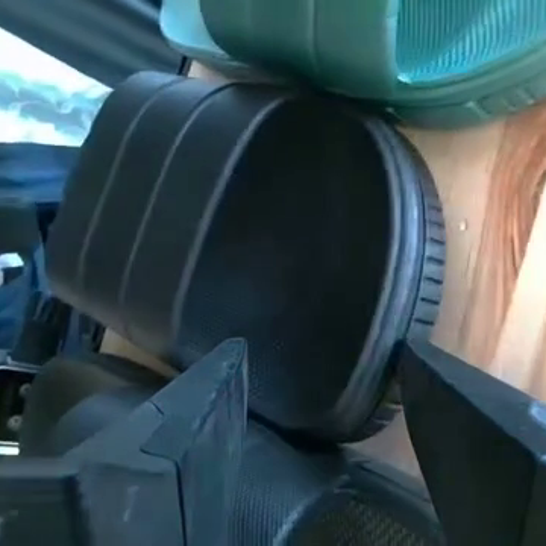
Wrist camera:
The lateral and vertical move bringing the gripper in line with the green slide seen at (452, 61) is 1.2 in right and 2.4 in up.
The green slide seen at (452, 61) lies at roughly 4.6 in from the camera.
